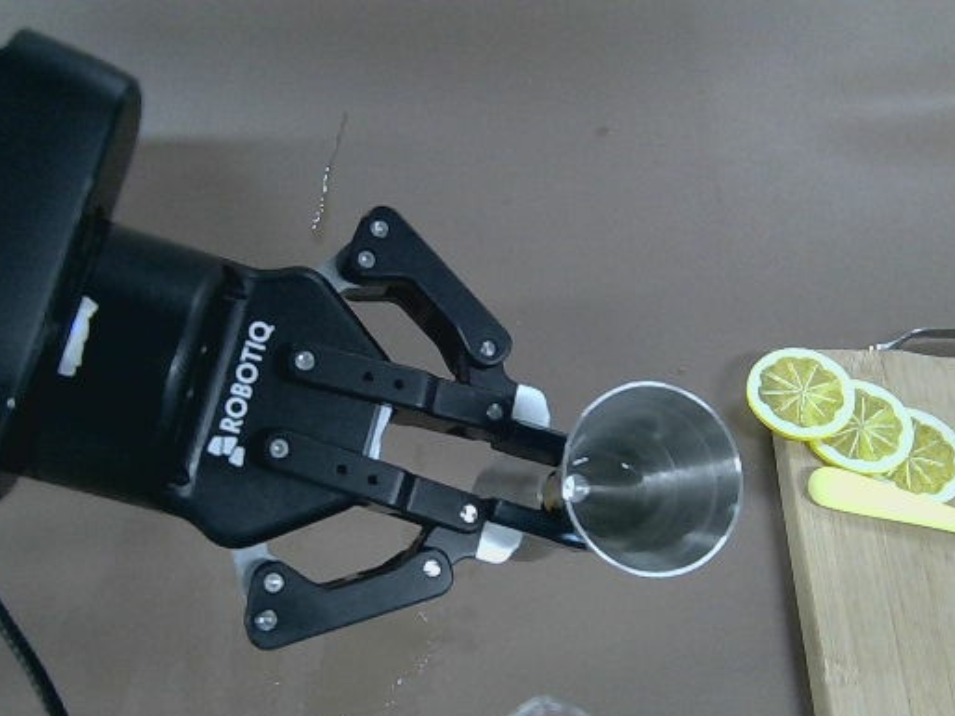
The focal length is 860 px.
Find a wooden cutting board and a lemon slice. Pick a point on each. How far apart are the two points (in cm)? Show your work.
Wooden cutting board: pixel (929, 670), depth ≈ 43.2 cm
Lemon slice: pixel (798, 391), depth ≈ 48.5 cm
Difference across the image ≈ 15.1 cm
Depth difference = 48.5 - 43.2 = 5.3 cm
Total distance = sqrt(difference across the image^2 + depth difference^2) = sqrt(15.1^2 + 5.3^2) = 16.0 cm
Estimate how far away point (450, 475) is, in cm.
48.5
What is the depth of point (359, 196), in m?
0.560
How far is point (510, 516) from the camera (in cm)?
25.7
